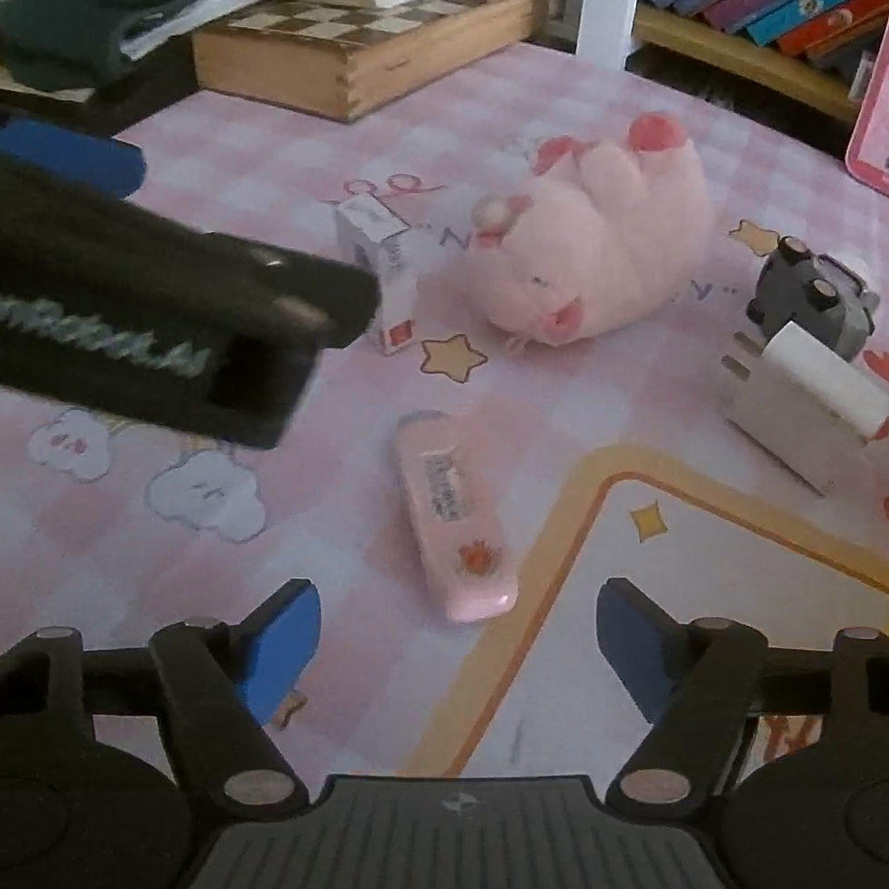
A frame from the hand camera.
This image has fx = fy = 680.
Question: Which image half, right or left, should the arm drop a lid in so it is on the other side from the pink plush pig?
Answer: left

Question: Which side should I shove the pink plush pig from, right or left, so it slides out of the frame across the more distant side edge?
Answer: right

